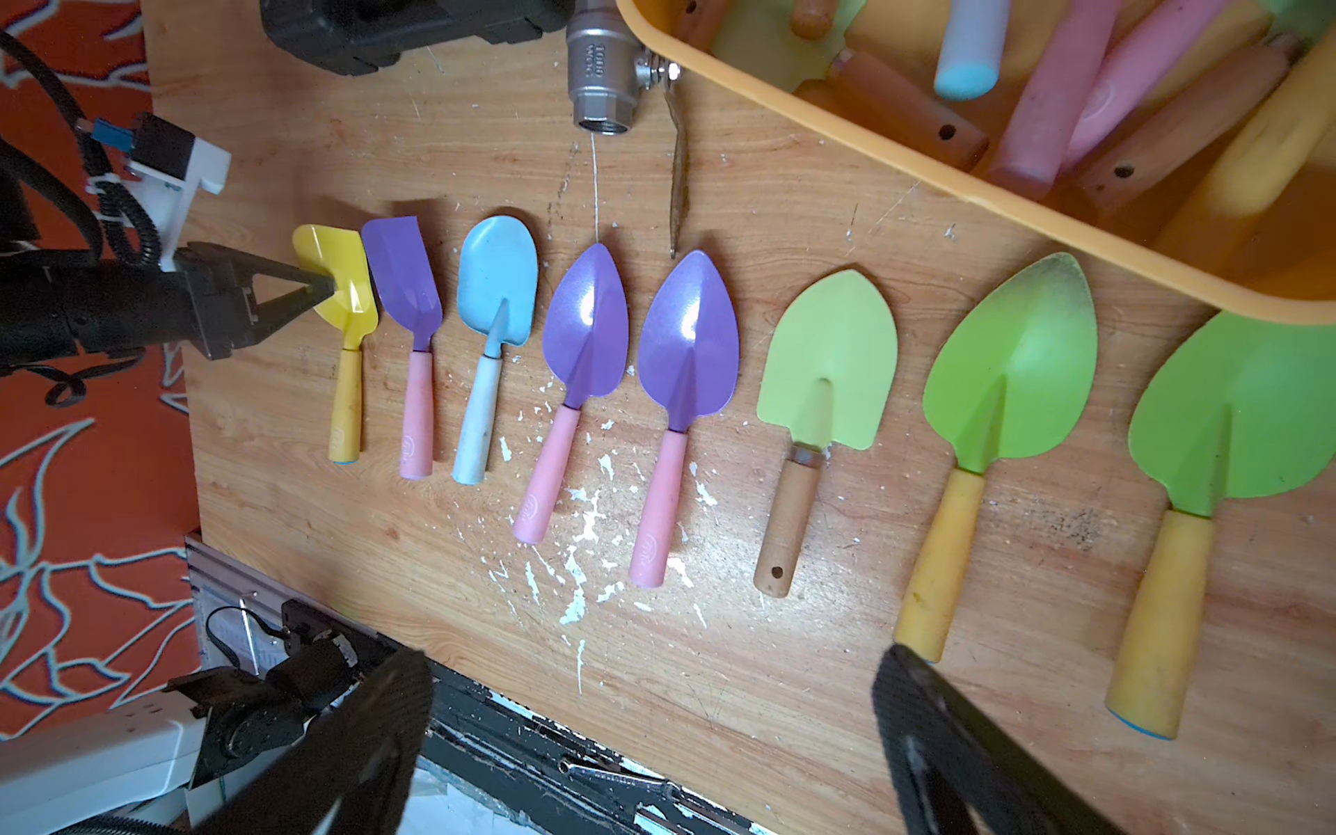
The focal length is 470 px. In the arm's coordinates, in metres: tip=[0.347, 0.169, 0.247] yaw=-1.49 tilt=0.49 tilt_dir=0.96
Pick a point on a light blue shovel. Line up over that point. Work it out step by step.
Light blue shovel: pixel (498, 256)
Spot straight below the gripper: (789, 440)
Gap right in the image ≈ -0.220 m
Gap up in the image ≈ 0.115 m
Image right, in the arm's axes = (cos(yaw), sin(yaw)) = (cos(-1.49), sin(-1.49)) = (0.081, -0.997)
Image up, in the arm's axes = (-sin(yaw), cos(yaw)) = (0.997, 0.081)
Move = gap right × image right + gap up × image up = -0.220 × (0.081, -0.997) + 0.115 × (0.997, 0.081) = (0.097, 0.229) m
Goal = tip + move = (0.347, 0.169) + (0.097, 0.229) = (0.444, 0.398) m
Length of the move = √(0.097² + 0.229²) = 0.249 m
Lined up to begin with (within 0.02 m)? 0.249 ≥ 0.02, so no
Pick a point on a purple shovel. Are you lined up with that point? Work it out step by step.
Purple shovel: pixel (689, 335)
Spot straight below the gripper: (789, 440)
Gap right in the image ≈ -0.068 m
Gap up in the image ≈ 0.062 m
Image right, in the arm's axes = (cos(yaw), sin(yaw)) = (cos(-1.49), sin(-1.49)) = (0.081, -0.997)
Image up, in the arm's axes = (-sin(yaw), cos(yaw)) = (0.997, 0.081)
Move = gap right × image right + gap up × image up = -0.068 × (0.081, -0.997) + 0.062 × (0.997, 0.081) = (0.056, 0.073) m
Goal = tip + move = (0.347, 0.169) + (0.056, 0.073) = (0.403, 0.242) m
Length of the move = √(0.056² + 0.073²) = 0.092 m
Lined up (within 0.02 m)? 0.092 ≥ 0.02, so no
